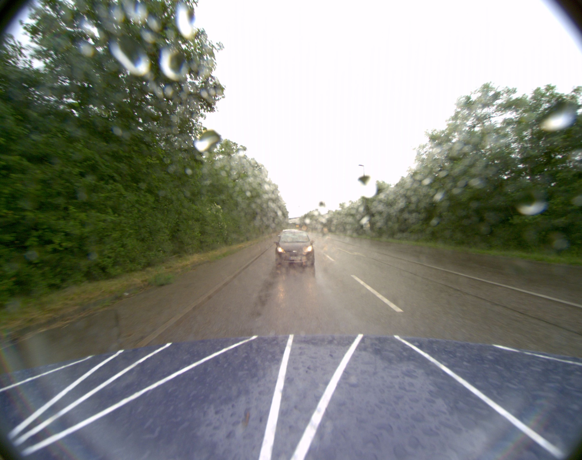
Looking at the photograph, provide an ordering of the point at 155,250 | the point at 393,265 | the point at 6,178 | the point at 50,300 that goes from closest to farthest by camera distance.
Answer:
the point at 6,178 → the point at 50,300 → the point at 155,250 → the point at 393,265

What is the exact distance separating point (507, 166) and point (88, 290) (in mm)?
16281

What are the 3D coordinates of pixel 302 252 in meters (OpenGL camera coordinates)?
(0.44, -0.86, -8.55)

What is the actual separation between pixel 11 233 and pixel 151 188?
143 inches

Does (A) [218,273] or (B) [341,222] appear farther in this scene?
(B) [341,222]

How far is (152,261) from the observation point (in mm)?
7297

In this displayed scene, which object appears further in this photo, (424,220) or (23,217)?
(424,220)

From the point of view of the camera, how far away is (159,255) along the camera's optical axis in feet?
25.2

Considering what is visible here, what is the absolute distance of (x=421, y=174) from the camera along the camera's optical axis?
13745mm

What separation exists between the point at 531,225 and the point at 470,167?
494 centimetres

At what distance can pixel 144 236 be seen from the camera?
6881 millimetres

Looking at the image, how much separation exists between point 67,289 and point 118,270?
1.61 m

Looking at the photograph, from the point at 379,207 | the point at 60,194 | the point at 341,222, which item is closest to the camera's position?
the point at 60,194

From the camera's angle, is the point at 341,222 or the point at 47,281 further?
the point at 341,222

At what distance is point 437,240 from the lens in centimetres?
1594

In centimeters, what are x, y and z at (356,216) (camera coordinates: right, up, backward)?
(1021, 247, -3222)

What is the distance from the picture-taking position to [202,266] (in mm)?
9519

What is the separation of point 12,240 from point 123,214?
230 cm

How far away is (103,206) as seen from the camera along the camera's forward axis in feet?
18.7

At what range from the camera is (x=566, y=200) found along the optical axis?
320 inches

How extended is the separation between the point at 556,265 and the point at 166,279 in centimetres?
1374

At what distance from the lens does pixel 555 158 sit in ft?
32.0

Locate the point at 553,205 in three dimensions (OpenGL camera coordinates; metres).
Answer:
(10.39, 1.06, -8.14)
